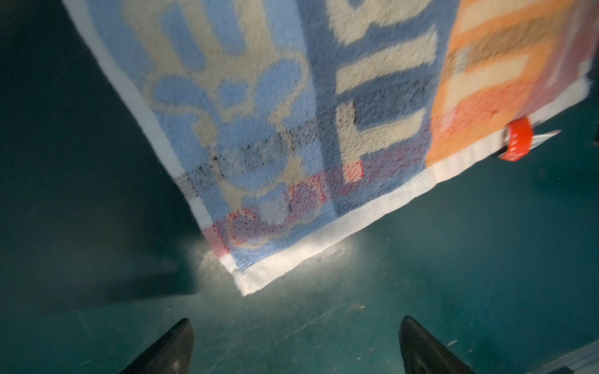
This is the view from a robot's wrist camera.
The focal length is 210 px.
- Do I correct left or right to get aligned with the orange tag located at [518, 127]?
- Right.
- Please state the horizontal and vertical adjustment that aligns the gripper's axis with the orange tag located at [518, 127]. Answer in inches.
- 5.2 in to the right / 2.6 in up.
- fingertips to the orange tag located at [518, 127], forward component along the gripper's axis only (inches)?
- Approx. 2.5 in.
